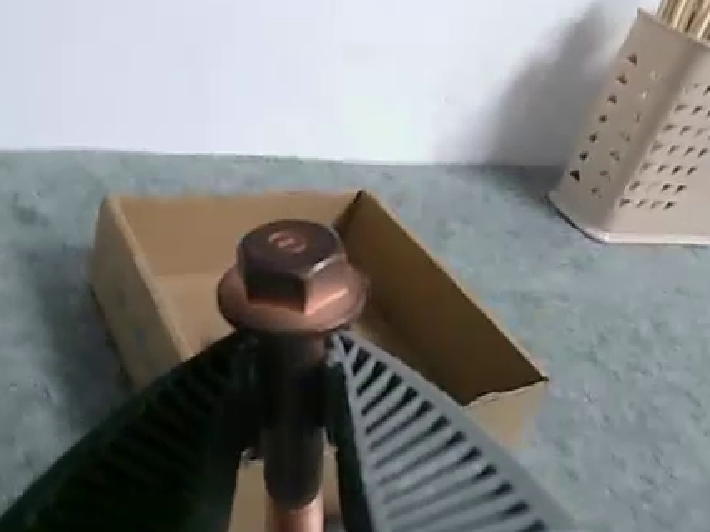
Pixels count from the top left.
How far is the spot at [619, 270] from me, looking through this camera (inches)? 21.6 in
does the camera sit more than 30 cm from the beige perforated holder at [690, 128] Yes
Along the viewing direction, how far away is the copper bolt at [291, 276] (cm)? 11.1 cm
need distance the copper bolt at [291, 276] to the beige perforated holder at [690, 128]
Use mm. 507 mm
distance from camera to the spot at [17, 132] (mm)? 437 mm
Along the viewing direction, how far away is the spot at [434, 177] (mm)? 594 mm
